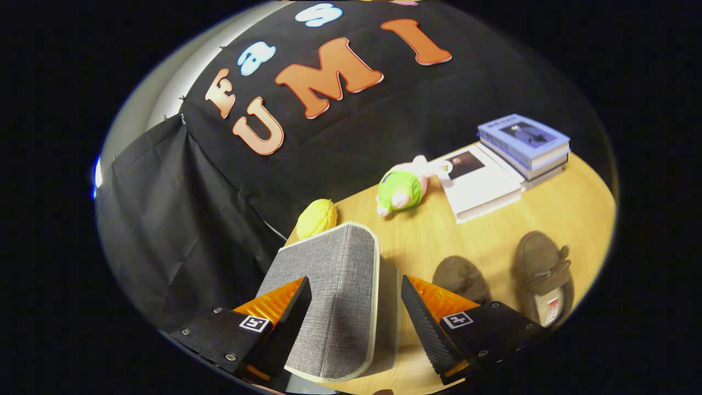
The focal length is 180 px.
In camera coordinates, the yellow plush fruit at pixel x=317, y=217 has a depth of 58.8 centimetres.
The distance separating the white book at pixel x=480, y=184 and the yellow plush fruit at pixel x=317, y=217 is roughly 49.0 centimetres.
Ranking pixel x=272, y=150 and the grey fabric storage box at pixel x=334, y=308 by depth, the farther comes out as pixel x=272, y=150.
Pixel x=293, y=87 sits 56.8 centimetres from the camera.
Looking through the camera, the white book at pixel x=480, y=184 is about 33.1 centimetres away.
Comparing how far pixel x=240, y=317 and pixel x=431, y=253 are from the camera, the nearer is pixel x=240, y=317.
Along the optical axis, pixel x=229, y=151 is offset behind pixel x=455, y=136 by 26.6 centimetres.
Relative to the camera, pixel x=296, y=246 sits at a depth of 32.6 centimetres.
